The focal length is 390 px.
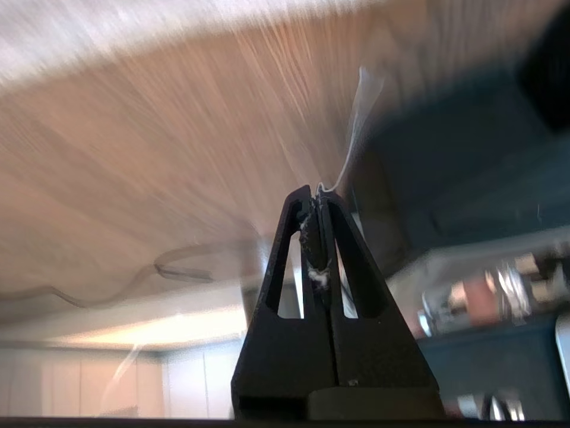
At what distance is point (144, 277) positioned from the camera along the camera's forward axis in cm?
113.1

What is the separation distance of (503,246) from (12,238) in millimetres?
838

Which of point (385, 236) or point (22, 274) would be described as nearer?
point (385, 236)

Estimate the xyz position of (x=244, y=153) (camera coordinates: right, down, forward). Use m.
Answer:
(-0.063, -0.093, 0.597)

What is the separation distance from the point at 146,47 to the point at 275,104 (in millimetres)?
172

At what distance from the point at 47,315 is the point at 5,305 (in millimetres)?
228

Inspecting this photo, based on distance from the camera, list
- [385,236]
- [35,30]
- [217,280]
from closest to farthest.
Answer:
[35,30] → [385,236] → [217,280]

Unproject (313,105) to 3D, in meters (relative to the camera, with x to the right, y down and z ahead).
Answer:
(0.038, -0.143, 0.515)

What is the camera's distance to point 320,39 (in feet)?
1.36

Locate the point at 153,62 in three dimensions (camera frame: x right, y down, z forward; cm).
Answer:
(-13.8, -15.9, 40.5)

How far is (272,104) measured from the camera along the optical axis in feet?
1.63

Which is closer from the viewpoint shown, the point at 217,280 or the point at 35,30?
the point at 35,30

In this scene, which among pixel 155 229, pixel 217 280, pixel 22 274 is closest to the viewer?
pixel 155 229

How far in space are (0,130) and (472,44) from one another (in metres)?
0.58

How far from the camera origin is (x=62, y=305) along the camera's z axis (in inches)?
49.87

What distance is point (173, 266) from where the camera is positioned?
1079 mm

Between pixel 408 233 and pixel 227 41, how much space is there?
0.28 metres

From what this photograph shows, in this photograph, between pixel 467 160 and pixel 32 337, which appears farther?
pixel 32 337

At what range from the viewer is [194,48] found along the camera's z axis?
0.40 metres

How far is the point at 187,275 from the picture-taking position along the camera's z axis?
1.18 m

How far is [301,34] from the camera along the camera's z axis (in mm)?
403

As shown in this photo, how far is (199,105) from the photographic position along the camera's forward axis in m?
0.48

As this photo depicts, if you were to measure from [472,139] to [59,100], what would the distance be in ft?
1.50
